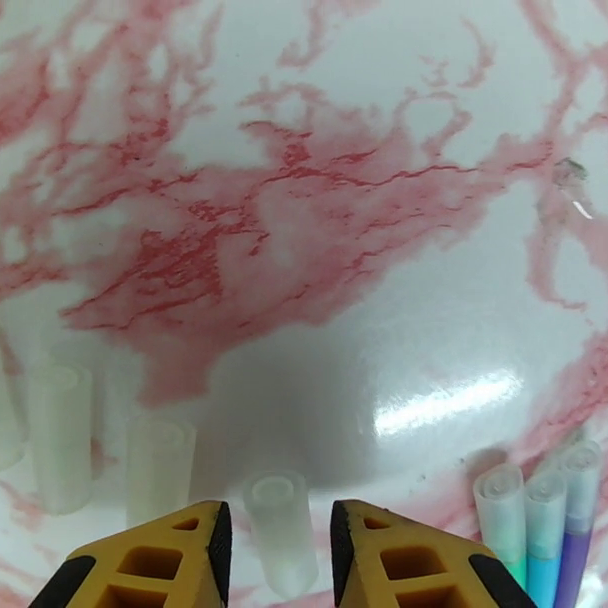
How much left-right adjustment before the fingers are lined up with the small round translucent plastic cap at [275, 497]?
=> left 0.4 centimeters
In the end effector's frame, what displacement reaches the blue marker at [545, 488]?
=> right 8.1 centimeters, down 1.4 centimeters, forward 0.9 centimeters
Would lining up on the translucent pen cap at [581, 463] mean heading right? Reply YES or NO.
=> YES
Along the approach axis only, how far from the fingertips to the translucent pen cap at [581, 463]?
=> 1.3 centimeters
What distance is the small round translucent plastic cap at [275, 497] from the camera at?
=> 10.1 centimeters
